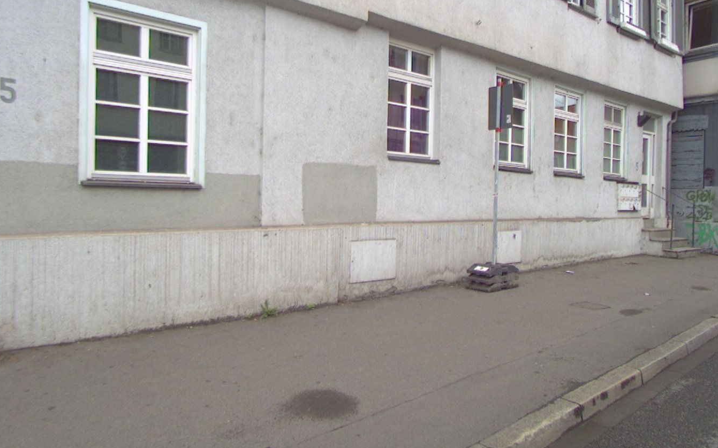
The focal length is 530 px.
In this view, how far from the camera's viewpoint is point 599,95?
11.3 metres

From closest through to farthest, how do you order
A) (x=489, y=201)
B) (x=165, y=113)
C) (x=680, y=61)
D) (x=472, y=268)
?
(x=165, y=113) → (x=472, y=268) → (x=489, y=201) → (x=680, y=61)

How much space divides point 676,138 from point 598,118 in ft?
15.8

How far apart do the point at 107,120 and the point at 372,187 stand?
11.0 feet

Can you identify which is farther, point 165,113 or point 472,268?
point 472,268

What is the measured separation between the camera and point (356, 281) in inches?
268

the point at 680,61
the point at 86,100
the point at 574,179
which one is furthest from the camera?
the point at 680,61

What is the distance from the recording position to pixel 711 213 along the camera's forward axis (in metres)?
13.9

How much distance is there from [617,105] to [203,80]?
32.6 ft

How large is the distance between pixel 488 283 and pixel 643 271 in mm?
3844

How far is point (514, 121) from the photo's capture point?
26.0ft

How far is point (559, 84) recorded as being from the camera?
407 inches

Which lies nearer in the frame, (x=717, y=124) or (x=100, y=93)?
(x=100, y=93)

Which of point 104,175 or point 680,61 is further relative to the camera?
point 680,61

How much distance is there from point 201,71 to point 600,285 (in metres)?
6.51

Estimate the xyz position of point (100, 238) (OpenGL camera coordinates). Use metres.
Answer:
(-2.35, -0.12, -4.77)

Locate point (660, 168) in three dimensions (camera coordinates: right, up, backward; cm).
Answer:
(767, 137, -1370)

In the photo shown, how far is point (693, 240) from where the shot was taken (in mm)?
14227

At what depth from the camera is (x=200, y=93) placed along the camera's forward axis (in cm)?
552

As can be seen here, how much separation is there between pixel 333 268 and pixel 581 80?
7062 mm

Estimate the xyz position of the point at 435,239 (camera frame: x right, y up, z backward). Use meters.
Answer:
(1.11, -0.22, -7.85)

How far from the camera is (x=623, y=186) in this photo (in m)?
12.0

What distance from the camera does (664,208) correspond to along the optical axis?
13.7 metres
